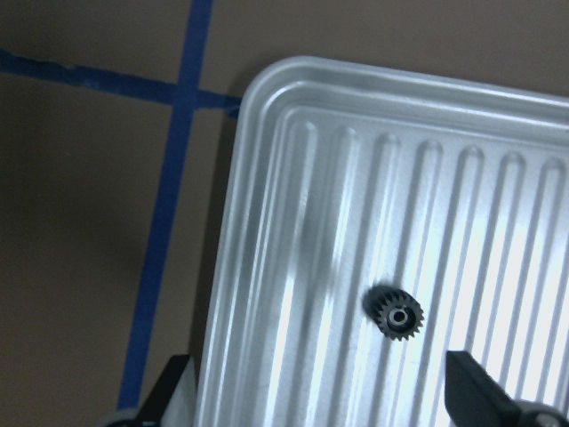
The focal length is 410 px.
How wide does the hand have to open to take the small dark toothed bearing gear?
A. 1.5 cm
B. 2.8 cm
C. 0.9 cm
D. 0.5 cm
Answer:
B.
